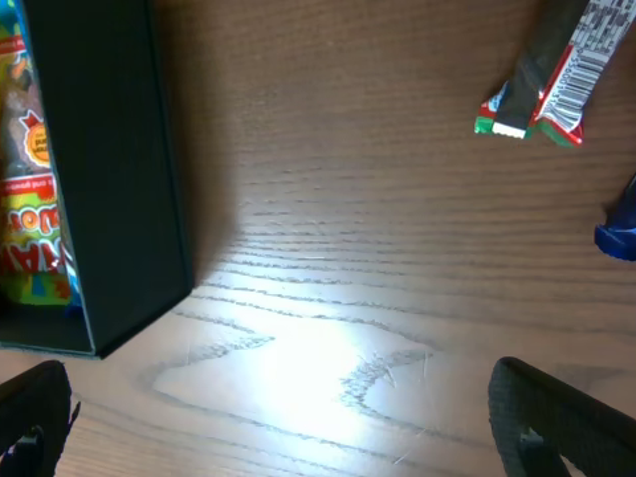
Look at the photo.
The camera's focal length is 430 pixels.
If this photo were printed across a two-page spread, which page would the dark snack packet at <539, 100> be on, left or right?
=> Right.
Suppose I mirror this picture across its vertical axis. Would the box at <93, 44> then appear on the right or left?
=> Right.
